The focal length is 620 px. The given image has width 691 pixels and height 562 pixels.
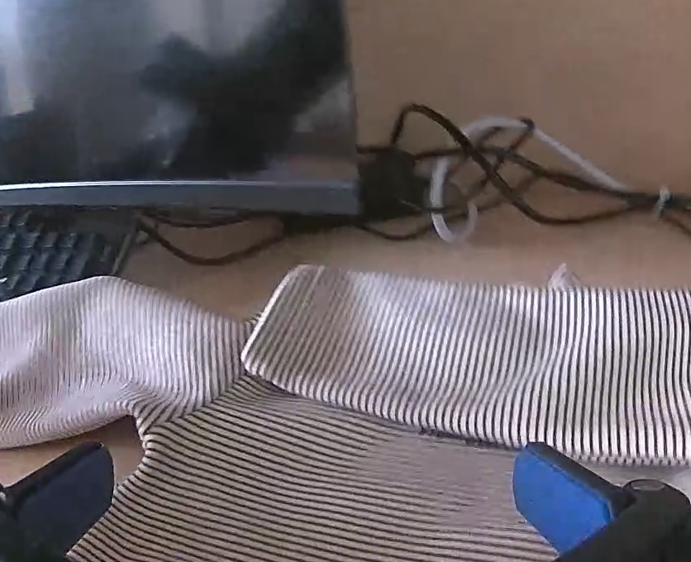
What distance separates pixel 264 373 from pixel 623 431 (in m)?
0.166

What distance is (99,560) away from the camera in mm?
214

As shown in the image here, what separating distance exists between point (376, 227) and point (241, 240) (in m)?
0.098

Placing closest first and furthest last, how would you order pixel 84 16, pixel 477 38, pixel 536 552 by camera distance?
1. pixel 536 552
2. pixel 84 16
3. pixel 477 38

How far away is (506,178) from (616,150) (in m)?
0.088

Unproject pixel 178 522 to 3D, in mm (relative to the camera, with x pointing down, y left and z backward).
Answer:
(97, 67, -228)

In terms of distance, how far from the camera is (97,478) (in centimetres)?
11.4

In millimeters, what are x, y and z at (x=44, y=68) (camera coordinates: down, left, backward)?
(-137, 187, -339)

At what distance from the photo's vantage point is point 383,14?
16.26 inches

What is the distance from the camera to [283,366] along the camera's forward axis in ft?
0.962

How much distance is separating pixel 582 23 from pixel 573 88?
4.9cm

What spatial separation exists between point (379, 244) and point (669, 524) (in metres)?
0.353

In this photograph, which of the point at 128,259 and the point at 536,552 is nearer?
the point at 536,552

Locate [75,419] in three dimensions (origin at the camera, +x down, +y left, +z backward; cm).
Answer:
(6.5, 12.8, -26.8)

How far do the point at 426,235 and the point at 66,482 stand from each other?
34.9 centimetres

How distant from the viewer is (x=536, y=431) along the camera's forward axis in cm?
24.4

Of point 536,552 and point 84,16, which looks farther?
point 84,16

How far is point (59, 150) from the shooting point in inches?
14.26

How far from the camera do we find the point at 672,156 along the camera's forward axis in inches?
16.01

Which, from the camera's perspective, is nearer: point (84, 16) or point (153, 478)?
point (153, 478)

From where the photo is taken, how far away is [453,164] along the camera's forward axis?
1.459 feet

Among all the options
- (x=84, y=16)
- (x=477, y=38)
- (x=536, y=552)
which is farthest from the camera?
(x=477, y=38)

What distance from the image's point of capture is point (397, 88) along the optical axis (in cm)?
44.0
